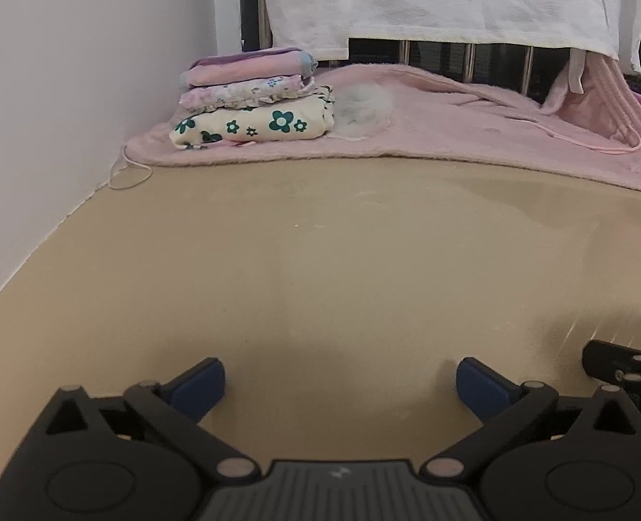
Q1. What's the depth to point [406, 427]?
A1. About 13.6 centimetres from the camera.

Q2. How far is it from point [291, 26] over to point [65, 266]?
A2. Estimated: 49.1 centimetres.

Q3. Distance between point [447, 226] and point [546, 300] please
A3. roughly 9.7 centimetres

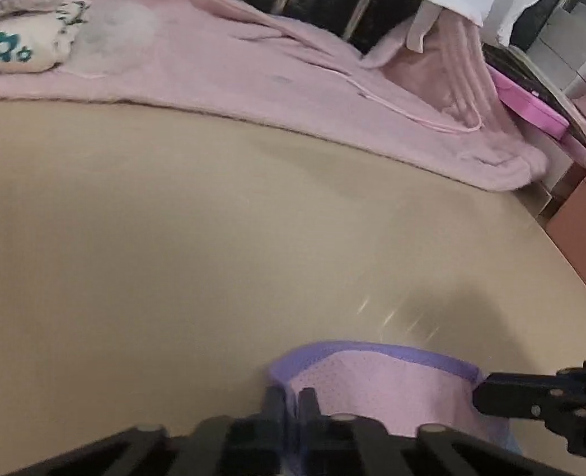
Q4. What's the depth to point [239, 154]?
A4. About 31.9 centimetres from the camera.

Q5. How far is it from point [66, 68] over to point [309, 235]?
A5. Estimated: 25.2 centimetres.

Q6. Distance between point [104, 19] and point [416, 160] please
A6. roughly 35.9 centimetres

